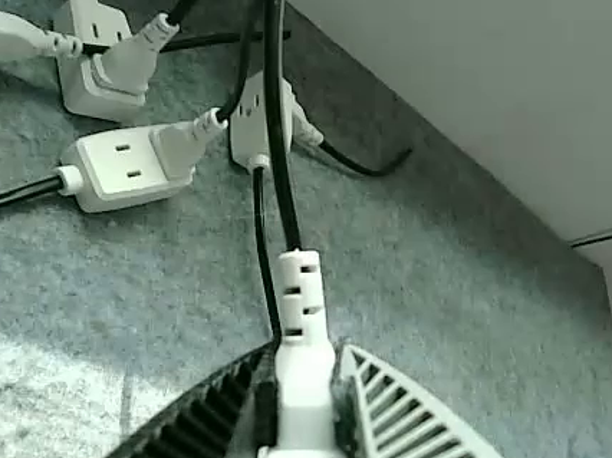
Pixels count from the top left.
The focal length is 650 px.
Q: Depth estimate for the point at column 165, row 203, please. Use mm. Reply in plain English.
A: Close to 309 mm.
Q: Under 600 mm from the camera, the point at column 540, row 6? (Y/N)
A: Y
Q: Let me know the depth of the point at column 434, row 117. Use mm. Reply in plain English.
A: It's roughly 523 mm from the lens.
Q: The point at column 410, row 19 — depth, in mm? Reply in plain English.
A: I'd estimate 445 mm.
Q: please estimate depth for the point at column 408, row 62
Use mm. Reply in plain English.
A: Roughly 477 mm from the viewpoint.
